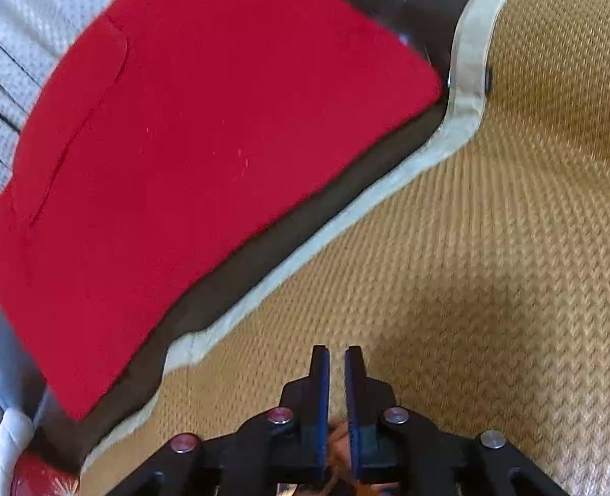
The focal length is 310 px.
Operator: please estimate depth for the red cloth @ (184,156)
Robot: approx. 374 millimeters
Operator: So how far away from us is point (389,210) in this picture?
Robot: approx. 329 millimeters
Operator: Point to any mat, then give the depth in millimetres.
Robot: (554,244), 189 millimeters
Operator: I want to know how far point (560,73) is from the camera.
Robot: approx. 201 millimeters
